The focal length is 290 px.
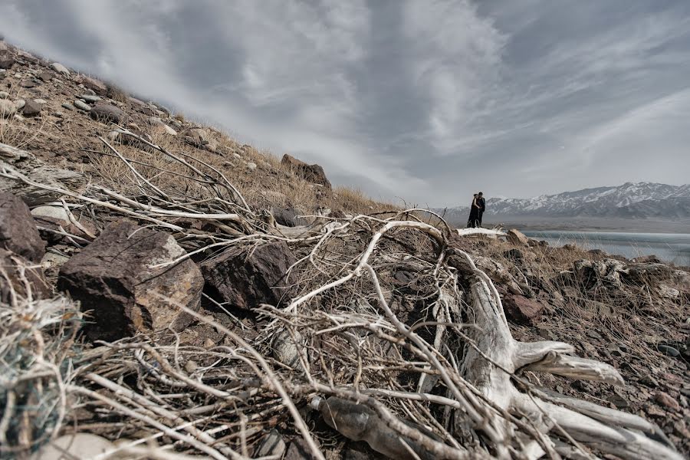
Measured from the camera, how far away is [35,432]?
96cm

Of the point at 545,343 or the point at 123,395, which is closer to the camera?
the point at 123,395

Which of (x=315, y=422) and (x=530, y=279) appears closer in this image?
(x=315, y=422)

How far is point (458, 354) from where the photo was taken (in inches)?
90.4

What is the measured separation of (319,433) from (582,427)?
129 centimetres

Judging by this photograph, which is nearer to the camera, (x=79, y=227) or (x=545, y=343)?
(x=545, y=343)

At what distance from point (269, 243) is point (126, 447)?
1808 millimetres

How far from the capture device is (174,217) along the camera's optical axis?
8.86 feet

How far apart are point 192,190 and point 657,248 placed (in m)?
12.0

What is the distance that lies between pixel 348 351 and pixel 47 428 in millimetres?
1304

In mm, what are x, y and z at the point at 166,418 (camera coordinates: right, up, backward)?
(-815, -860, -1316)

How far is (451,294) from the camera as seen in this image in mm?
2881

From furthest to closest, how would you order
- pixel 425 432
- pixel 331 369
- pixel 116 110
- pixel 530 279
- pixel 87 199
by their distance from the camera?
pixel 116 110 > pixel 530 279 > pixel 87 199 > pixel 331 369 > pixel 425 432

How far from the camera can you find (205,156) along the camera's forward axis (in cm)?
817

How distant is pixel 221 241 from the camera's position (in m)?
2.85

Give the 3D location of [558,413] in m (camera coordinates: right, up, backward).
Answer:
(1.06, -0.91, -1.43)

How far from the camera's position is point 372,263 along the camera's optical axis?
313 cm

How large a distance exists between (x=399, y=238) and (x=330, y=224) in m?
1.46

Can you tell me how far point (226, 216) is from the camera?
2586 mm

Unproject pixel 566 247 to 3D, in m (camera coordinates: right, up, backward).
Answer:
(6.02, -0.47, -7.82)

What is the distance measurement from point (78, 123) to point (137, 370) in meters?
7.06

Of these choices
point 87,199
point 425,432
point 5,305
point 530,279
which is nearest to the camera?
point 5,305

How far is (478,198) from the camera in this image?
9797 mm
